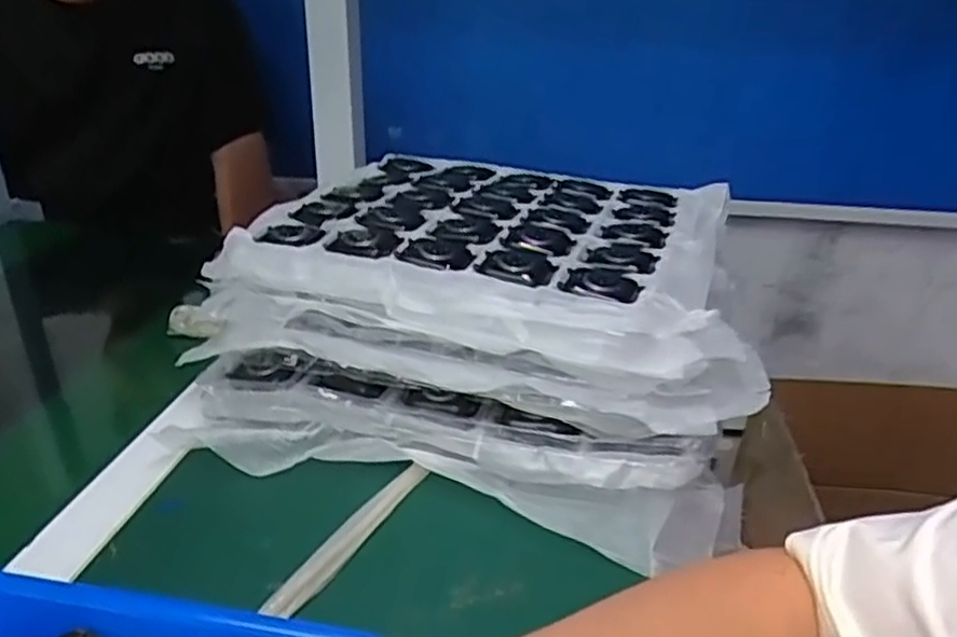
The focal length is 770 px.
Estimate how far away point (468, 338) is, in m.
0.481
